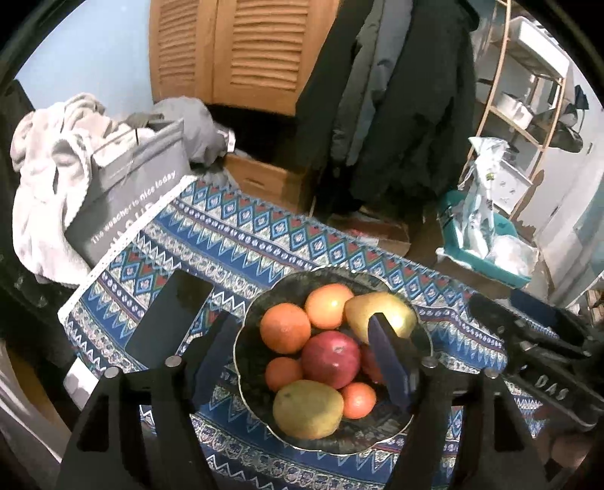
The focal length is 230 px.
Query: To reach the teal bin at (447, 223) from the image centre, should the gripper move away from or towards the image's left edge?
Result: away from
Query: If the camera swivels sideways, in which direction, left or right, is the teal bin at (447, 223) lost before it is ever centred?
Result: left
